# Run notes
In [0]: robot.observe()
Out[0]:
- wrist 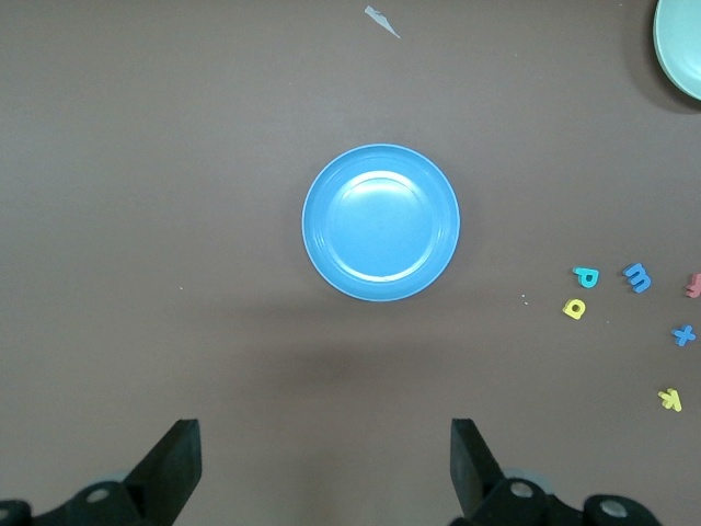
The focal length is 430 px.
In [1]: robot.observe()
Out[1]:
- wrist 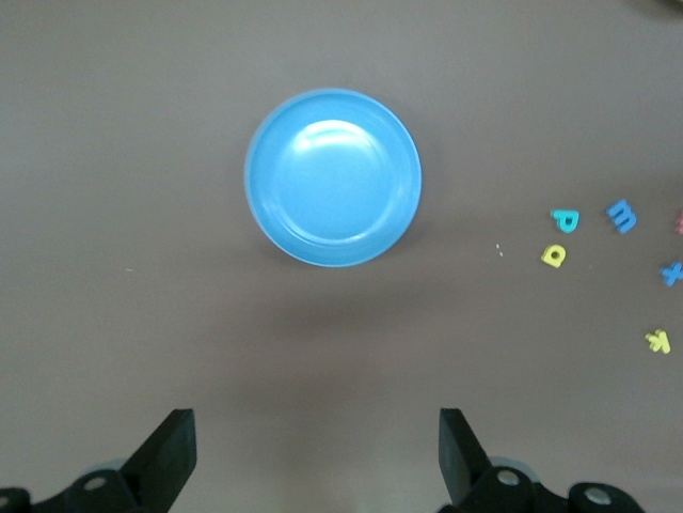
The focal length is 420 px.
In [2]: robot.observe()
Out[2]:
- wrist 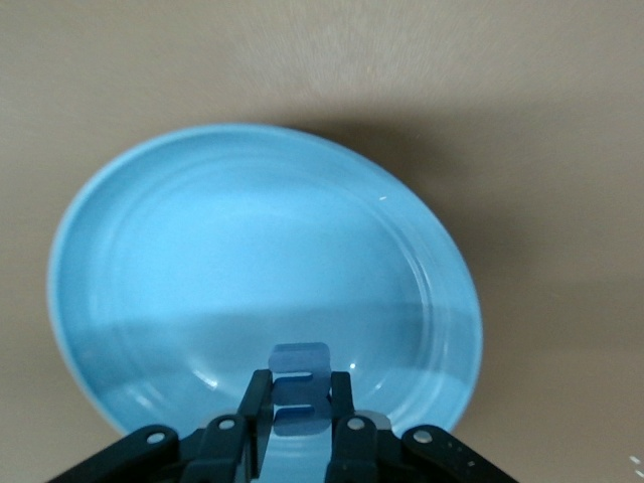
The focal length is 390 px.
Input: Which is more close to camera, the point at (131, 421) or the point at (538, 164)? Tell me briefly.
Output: The point at (538, 164), I think.
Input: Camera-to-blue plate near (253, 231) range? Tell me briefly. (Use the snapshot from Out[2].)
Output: Somewhere near 17.8 cm.
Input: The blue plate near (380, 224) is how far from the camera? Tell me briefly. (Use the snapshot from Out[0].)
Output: Maybe 55.1 cm.
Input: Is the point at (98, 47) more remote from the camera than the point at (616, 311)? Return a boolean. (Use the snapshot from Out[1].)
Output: False
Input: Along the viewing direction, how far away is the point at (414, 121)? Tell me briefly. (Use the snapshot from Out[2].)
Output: 16.0 cm from the camera.
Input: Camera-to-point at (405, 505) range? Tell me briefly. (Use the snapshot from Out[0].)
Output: Approximately 61.9 cm.
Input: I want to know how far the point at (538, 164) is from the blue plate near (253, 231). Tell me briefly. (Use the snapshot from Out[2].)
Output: Somewhere around 12.7 cm.
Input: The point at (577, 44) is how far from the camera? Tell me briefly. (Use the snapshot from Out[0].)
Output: Roughly 52.4 cm.
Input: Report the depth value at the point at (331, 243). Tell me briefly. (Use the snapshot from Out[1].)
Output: Depth: 49.9 cm.
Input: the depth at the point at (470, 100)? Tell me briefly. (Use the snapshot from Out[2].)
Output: Maybe 15.6 cm.
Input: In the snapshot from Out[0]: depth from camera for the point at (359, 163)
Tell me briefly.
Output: Around 53.6 cm.
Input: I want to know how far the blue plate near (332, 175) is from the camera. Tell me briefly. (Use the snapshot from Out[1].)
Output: That's 48.3 cm.
